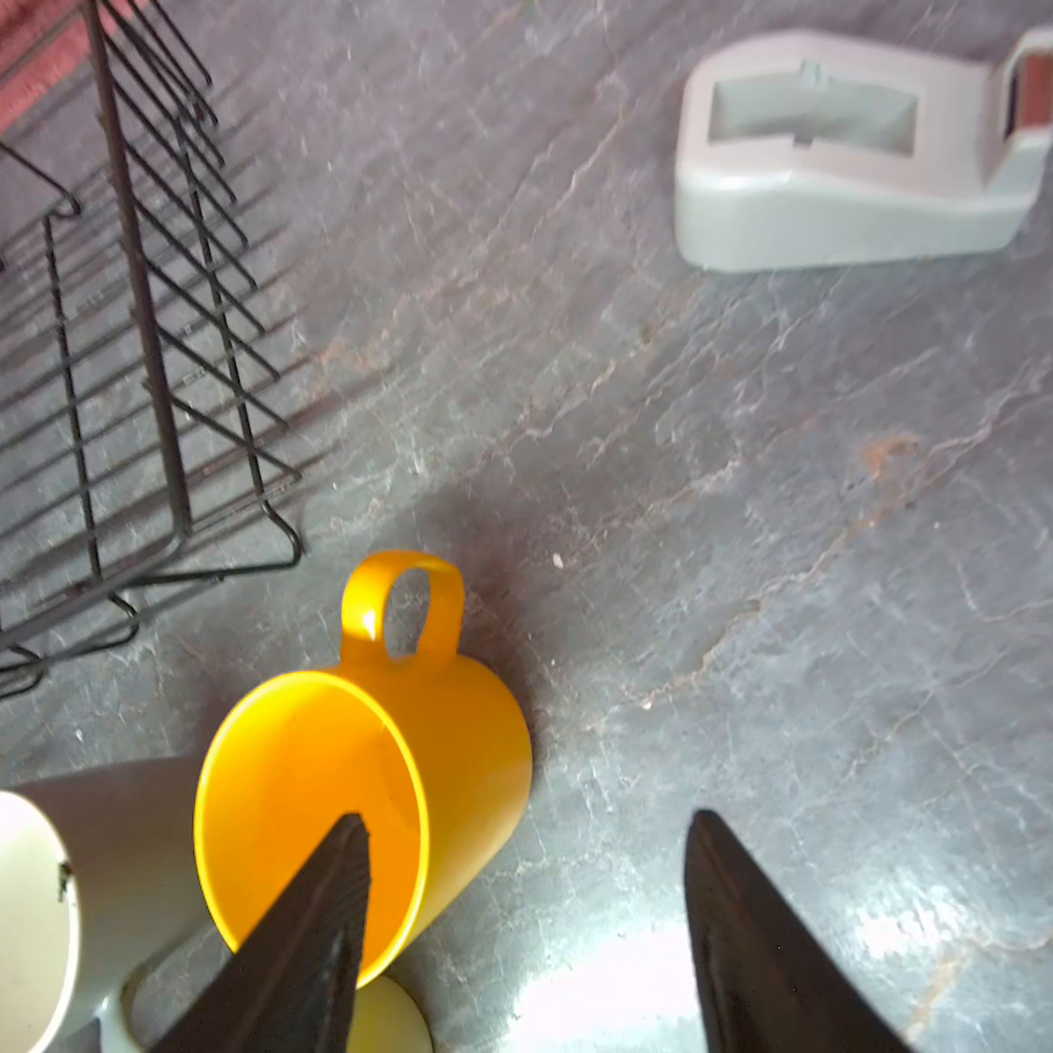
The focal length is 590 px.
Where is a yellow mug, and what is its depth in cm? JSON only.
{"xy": [320, 748], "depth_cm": 22.0}
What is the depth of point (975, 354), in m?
0.213
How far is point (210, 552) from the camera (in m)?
0.321
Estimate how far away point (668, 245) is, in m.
0.257
